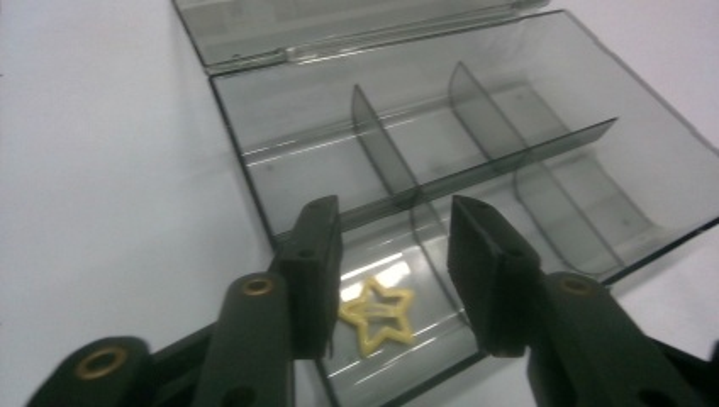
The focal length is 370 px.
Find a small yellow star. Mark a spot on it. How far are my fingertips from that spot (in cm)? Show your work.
Where the fingertips would meet: at (391, 228), depth ≈ 11.4 cm
Small yellow star: at (379, 312), depth ≈ 14.2 cm
Forward = object depth - fingertip depth = 14.2 - 11.4 = 2.8 cm
Right of the fingertips ≈ -0.2 cm
Down from the fingertips ≈ 3.5 cm
Distance = √(forward² + right² + down²) = √(2.8² + (-0.2)² + 3.5²) = 4.5 cm
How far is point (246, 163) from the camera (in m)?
0.166
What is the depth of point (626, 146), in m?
0.183
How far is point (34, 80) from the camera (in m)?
0.177
